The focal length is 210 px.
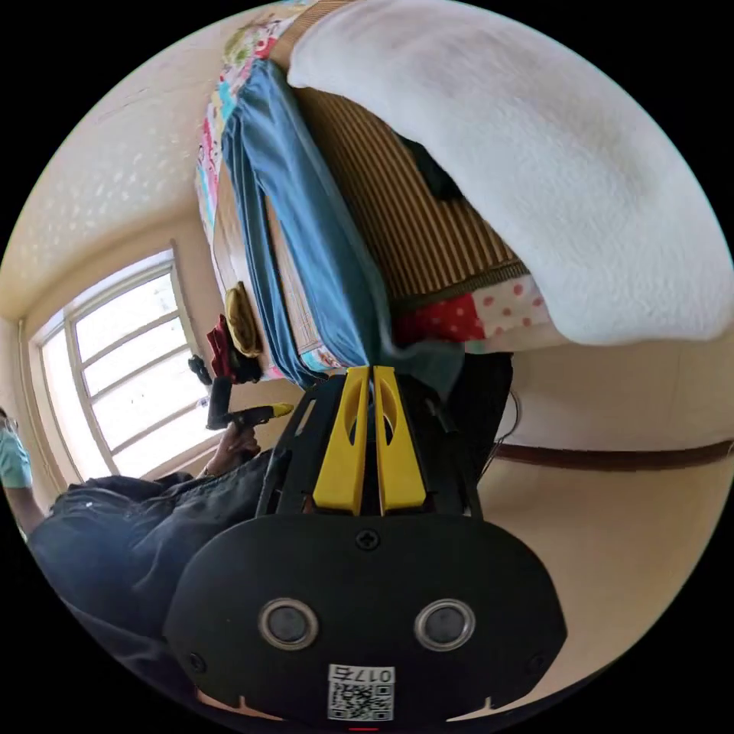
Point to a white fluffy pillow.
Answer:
(534,168)

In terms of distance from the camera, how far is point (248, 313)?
0.681m
